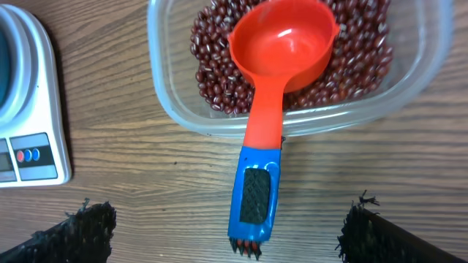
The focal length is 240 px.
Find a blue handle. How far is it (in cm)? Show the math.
Position in the image: (257, 159)
Edge pixels: (250, 240), (260, 149)
Apparent span = sqrt((260 - 250)**2 + (240 - 149)**2) = 92 px
Real span ~ 4.3 cm
Depth = focal length * real span / apparent span = 240 * 4.3 / 92 = 11.2 cm
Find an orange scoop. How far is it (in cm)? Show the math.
Position in the image: (283, 35)
Edge pixels: (229, 44), (304, 86)
Apparent span = sqrt((304 - 229)**2 + (86 - 44)**2) = 86 px
Real span ~ 5.5 cm
Depth = focal length * real span / apparent span = 240 * 5.5 / 86 = 15.3 cm
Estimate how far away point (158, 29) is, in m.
0.154
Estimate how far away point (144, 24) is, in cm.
24.3
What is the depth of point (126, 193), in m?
0.258
